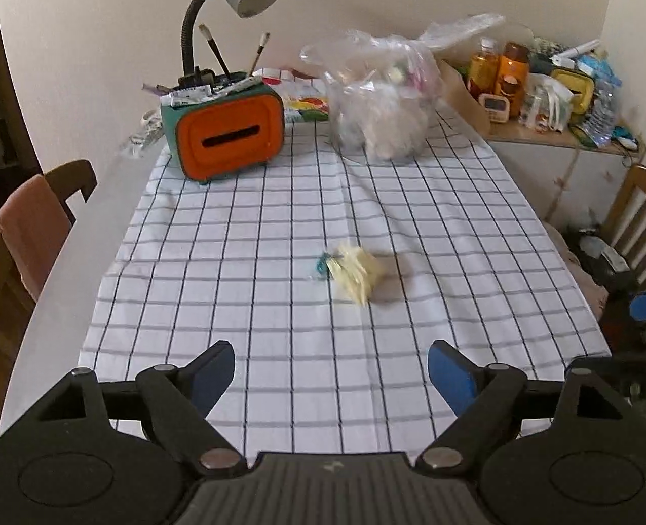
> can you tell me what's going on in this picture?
a black two-fingered gripper is held open over a table with a checked cloth, with a small crumpled pale yellow item in the middle and some clutter towards the back.
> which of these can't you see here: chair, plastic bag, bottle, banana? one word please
banana
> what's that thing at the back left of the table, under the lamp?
it's a green box with an orange front that has a dark slot in it.
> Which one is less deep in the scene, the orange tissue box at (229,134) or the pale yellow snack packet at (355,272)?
The pale yellow snack packet
